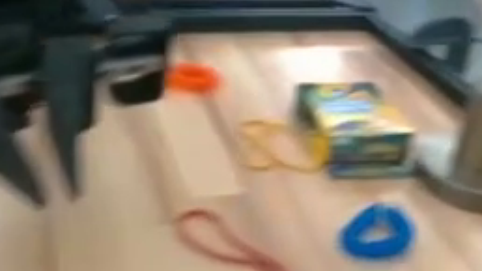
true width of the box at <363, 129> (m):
0.08
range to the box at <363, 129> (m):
0.48
